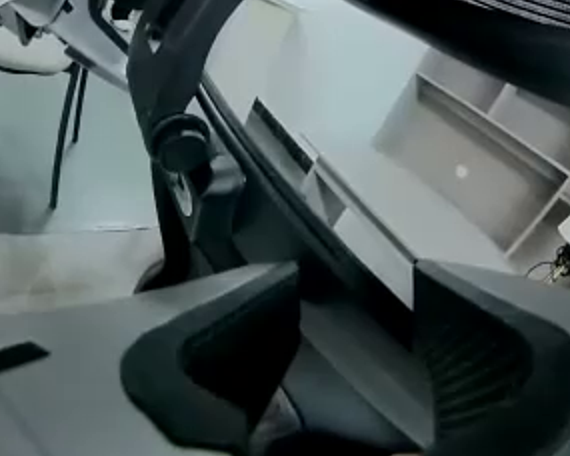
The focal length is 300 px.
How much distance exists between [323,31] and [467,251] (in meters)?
1.250

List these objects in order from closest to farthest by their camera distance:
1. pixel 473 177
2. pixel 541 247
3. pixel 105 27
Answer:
pixel 105 27 < pixel 541 247 < pixel 473 177

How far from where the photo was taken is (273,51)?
1300 mm

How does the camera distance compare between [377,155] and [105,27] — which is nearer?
[105,27]

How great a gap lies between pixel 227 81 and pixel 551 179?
144.4 centimetres

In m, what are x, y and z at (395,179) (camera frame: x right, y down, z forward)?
(0.371, -0.153, 0.981)

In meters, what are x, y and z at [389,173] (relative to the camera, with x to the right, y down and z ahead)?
(0.356, -0.178, 0.997)

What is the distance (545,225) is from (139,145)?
1.550 m

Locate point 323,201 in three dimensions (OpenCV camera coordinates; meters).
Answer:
(0.141, -0.098, 1.146)

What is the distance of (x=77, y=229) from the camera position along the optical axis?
91.6 centimetres

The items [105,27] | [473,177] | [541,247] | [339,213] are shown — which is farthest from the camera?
[339,213]

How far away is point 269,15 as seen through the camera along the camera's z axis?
1.154m

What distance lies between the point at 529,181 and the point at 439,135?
365mm

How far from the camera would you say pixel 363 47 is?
3.832 ft

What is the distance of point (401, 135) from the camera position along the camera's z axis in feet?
3.617

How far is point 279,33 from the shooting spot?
4.048ft

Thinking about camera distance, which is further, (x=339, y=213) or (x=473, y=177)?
(x=339, y=213)

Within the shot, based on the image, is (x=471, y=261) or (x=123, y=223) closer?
(x=471, y=261)

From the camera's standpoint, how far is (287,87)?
1585 millimetres

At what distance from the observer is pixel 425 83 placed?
0.930 m

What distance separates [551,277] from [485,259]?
7.82 inches

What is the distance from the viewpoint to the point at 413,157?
3.571 ft

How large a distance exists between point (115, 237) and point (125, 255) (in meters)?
0.072
